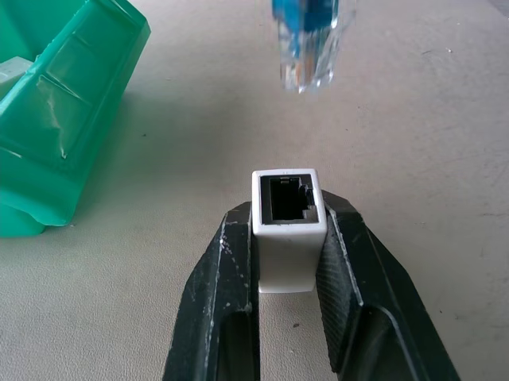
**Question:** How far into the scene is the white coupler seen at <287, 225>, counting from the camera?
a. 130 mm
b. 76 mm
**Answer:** b

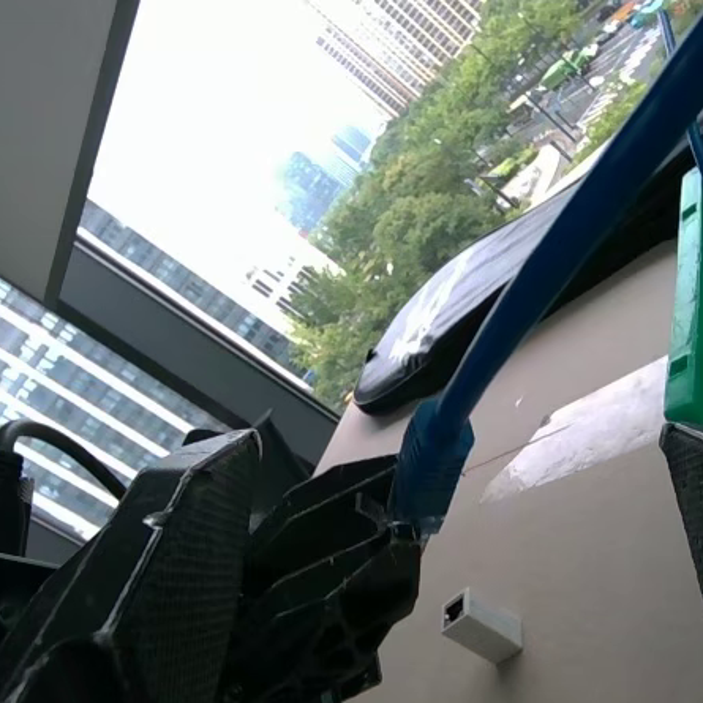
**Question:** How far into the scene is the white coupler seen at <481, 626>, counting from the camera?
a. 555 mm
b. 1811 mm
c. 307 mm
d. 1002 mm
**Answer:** c

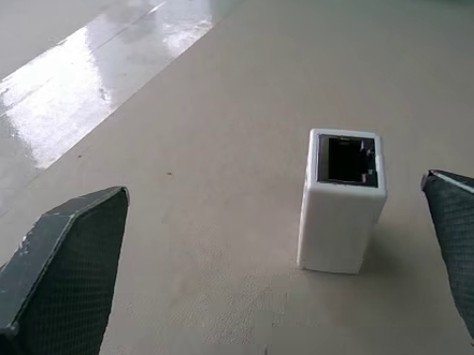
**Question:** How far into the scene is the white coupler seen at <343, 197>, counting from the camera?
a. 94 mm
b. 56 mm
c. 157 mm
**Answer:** a

